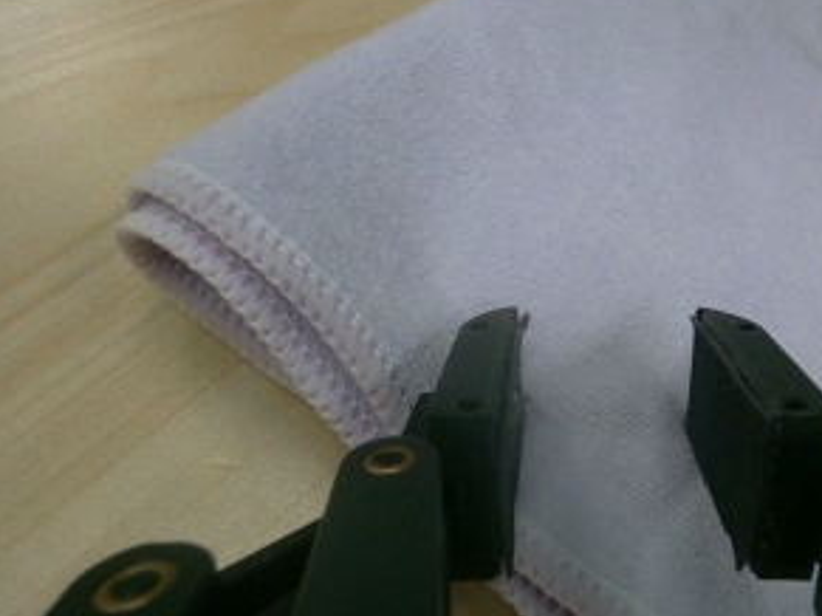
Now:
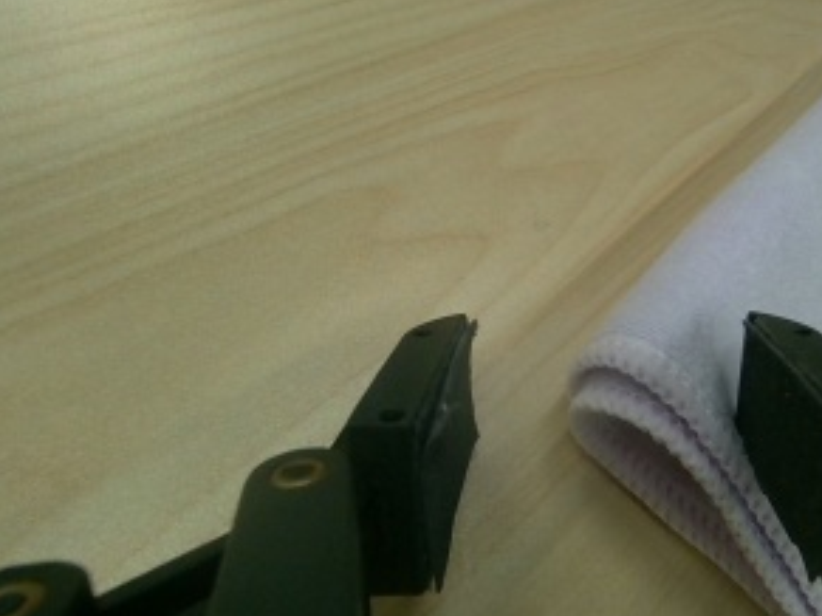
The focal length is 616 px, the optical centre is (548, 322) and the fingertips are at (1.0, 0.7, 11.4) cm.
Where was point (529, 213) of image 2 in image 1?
[298, 70]
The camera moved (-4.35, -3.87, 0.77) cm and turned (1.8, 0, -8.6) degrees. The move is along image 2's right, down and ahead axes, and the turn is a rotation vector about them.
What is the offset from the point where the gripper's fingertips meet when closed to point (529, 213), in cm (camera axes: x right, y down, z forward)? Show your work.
Match in image 1: (298, 70)
Lens distortion: small
Corrected for the turn = (298, 70) rotated by (-1.8, 0, 8.6) degrees = (340, 58)
Shift in x = 340 - 529 = -189 px
Pixels from centre = 340 - 548 = -208 px
Depth = (focal length × move right - pixels from centre × move ahead) / shift = (616 × (-4.35) - (-208) × 0.77) / (-189) = (-2679.6 - (-160.16)) / (-189) = -2519.44 / (-189) = 13.3 cm
Right of the camera = (x - centre x) × depth / focal length = (529 - 548) × 13.3 / 616 = -0.4 cm
Down from the camera = (y - centre y) × depth / focal length = (213 - 322) × 13.3 / 616 = -2.4 cm
Offset = (right, down, depth) - fingertips = (-0.4, -2.4, 13.3) - (1.0, 0.7, 11.4) = (-1.4, -3.1, 1.9) cm
Between the fingers? no
